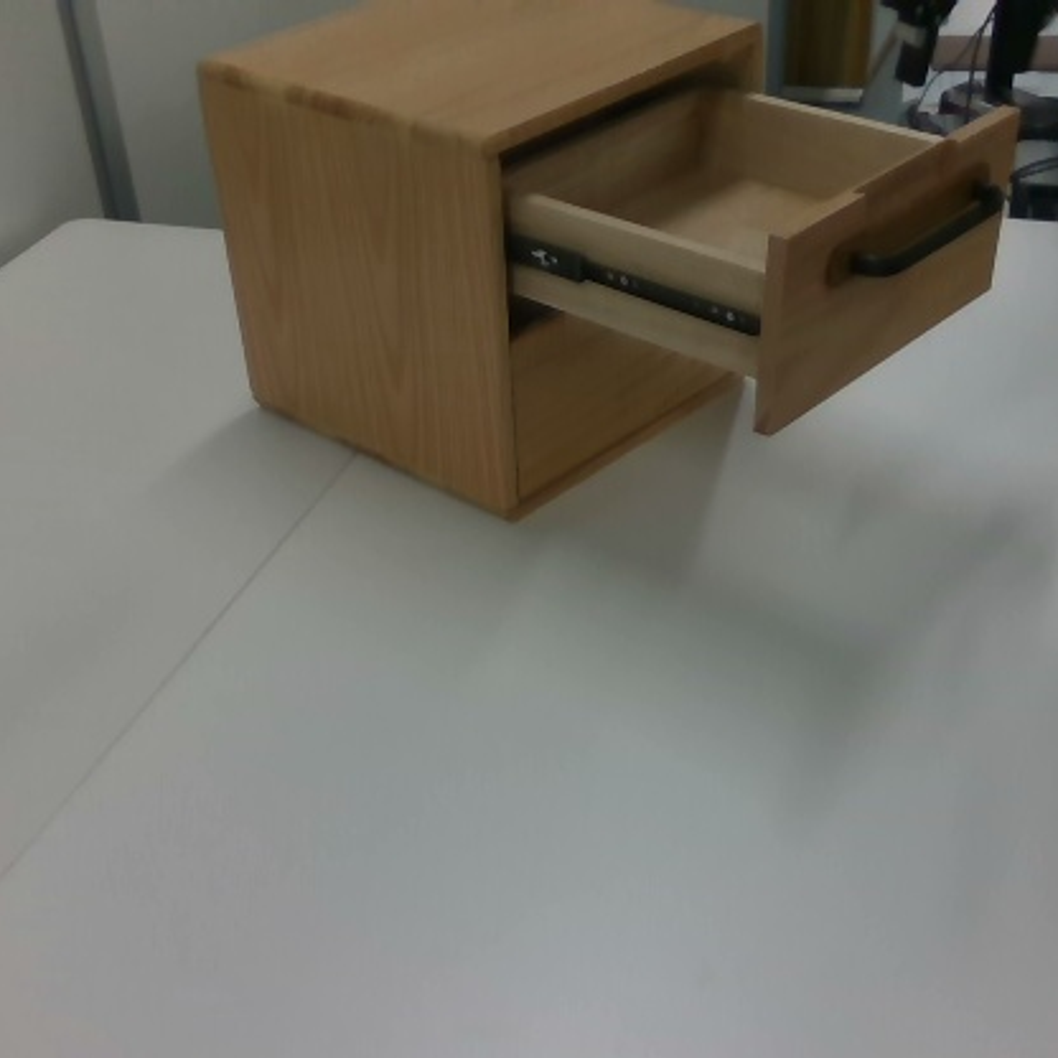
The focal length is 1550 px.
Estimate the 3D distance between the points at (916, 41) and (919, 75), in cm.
2.1
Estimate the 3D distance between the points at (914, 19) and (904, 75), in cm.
4.2
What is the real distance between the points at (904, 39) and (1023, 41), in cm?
10.0
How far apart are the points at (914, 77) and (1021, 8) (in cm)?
10.0
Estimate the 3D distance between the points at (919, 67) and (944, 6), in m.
0.038
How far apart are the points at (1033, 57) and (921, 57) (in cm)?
9.6
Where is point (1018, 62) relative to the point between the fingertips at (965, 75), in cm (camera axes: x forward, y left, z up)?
1.4, -3.9, 1.3
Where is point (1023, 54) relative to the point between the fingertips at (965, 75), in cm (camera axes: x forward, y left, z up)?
0.9, -4.1, 1.6
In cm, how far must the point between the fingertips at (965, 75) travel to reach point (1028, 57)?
4.5
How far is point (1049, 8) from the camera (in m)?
0.978
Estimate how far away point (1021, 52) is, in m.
1.002
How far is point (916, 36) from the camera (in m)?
0.945
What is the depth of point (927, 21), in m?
0.936
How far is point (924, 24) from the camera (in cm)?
94.0
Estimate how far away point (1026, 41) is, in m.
0.997
